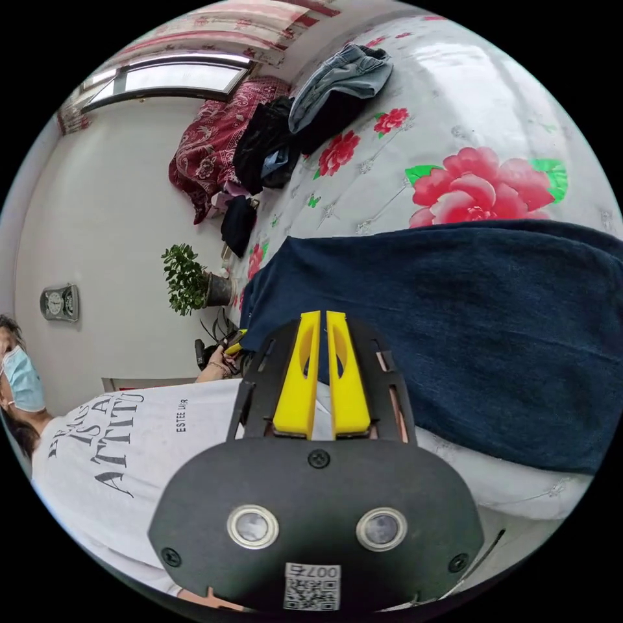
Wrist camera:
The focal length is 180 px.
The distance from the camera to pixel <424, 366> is 8 in.
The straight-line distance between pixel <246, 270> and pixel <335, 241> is 31 in.
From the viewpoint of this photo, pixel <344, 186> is 15 in away.
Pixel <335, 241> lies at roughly 14 in from the camera.
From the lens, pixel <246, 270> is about 40 in away.
